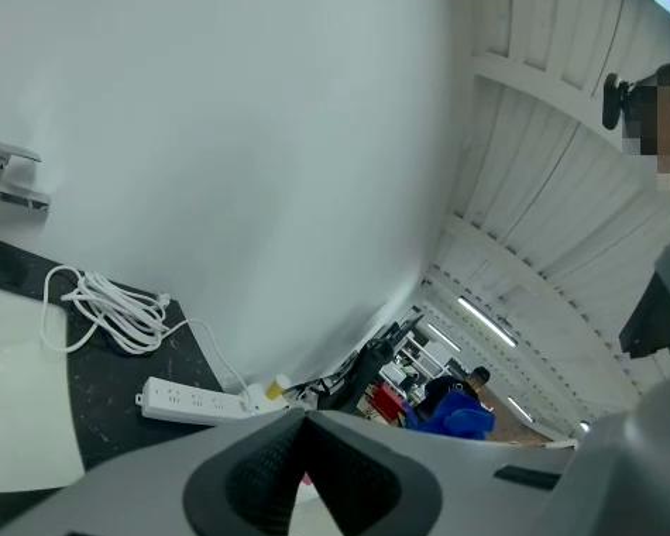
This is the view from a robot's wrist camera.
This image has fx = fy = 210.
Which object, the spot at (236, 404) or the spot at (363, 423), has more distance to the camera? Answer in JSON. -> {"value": "spot at (236, 404)"}
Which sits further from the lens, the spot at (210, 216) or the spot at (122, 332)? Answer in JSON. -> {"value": "spot at (210, 216)"}
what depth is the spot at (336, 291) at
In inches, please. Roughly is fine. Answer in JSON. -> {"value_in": 77}
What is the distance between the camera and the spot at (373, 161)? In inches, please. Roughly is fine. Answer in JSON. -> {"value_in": 50}
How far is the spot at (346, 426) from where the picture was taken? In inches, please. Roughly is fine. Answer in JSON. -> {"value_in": 3}
